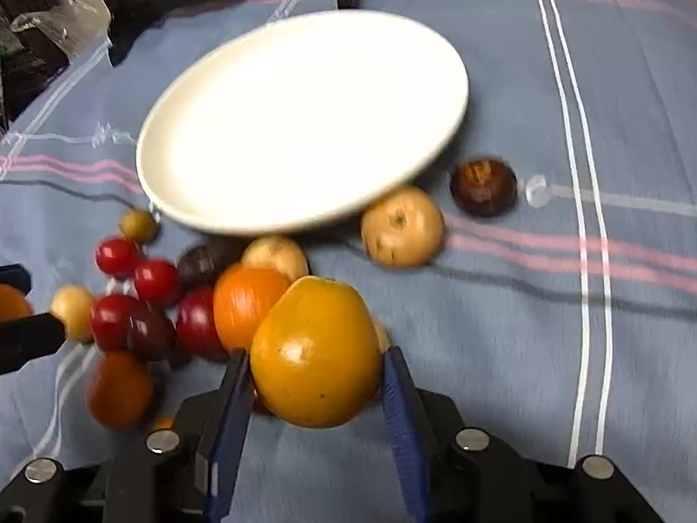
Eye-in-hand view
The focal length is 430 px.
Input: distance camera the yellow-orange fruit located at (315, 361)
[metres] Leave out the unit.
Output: 0.106
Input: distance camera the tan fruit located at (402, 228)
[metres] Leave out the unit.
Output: 0.226
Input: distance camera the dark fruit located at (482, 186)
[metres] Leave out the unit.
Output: 0.234
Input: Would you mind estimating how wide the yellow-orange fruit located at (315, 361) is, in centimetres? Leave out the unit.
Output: 3.6
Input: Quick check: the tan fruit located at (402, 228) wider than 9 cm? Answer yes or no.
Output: no
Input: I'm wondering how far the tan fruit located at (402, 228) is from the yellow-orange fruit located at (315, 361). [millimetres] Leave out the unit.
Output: 134
